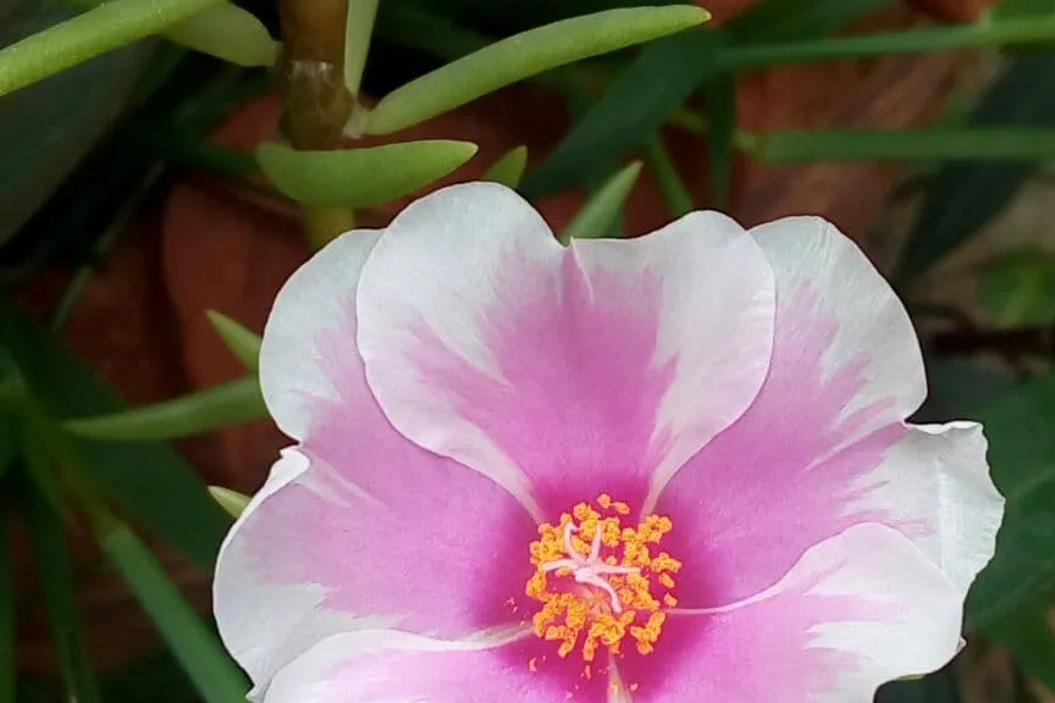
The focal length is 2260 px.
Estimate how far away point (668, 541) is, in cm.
16.8
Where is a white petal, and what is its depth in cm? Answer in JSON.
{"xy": [562, 343], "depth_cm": 15.9}
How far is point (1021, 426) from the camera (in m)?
0.221
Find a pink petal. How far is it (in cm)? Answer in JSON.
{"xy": [357, 502], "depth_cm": 15.8}
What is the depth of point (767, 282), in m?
0.154
